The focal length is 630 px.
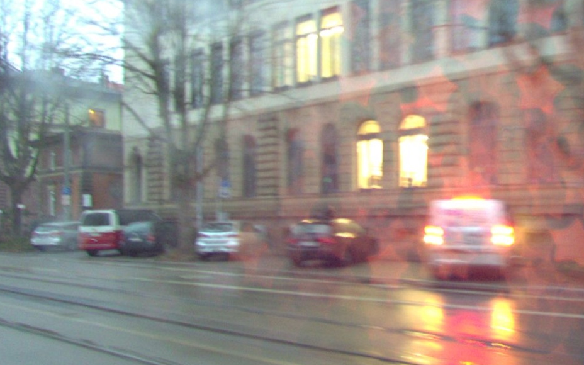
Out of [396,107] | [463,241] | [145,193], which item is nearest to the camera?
[463,241]

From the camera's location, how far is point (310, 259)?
61.2 feet

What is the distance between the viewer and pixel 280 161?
1164 inches

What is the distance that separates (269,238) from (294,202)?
218 centimetres

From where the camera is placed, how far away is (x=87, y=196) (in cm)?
4640

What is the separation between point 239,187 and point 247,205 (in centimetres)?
117

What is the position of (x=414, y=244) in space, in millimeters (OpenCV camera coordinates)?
(4702, 2308, 23562)

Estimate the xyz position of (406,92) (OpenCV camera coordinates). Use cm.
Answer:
(447, -338, 2401)

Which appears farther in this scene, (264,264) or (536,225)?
(264,264)

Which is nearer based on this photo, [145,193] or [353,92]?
[353,92]

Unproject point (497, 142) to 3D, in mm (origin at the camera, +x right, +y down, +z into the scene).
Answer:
(8494, -1629, 25073)

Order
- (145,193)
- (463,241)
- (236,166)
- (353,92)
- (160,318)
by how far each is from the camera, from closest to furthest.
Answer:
1. (160,318)
2. (463,241)
3. (353,92)
4. (236,166)
5. (145,193)

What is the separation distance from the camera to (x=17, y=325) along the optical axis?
1052 cm

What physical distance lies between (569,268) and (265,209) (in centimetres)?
1705

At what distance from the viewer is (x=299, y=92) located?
94.5ft

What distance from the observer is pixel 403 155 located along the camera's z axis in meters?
24.7

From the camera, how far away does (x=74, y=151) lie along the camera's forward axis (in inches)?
1603

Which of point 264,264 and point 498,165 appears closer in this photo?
point 498,165

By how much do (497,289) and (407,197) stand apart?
1034 cm

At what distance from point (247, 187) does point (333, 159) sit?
4.53 meters

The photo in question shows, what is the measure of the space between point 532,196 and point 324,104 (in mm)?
10713

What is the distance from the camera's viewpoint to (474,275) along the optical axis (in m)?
14.0

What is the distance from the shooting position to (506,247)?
14.2 metres
